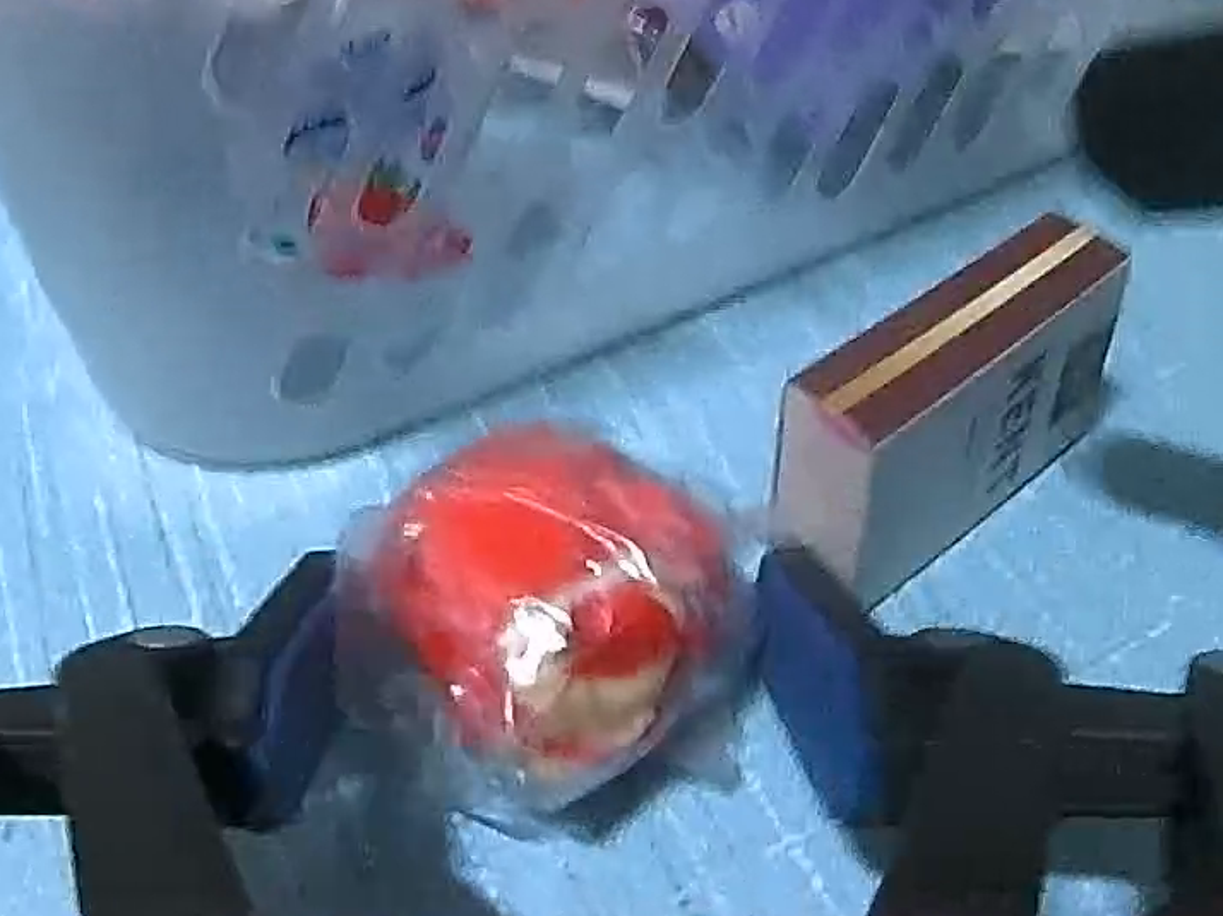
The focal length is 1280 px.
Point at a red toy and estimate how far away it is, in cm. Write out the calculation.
Position in the image: (540, 577)
Edges: (409, 488), (686, 709)
Size in pixels = sqrt((686 - 409)**2 + (709 - 488)**2) = 354 px
Real size ~ 3.9 cm
Distance from the camera = focal length * real size / size in pixels = 1280 * 3.9 / 354 = 14.1 cm
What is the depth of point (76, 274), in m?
0.172
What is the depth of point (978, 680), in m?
0.095
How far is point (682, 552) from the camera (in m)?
0.137
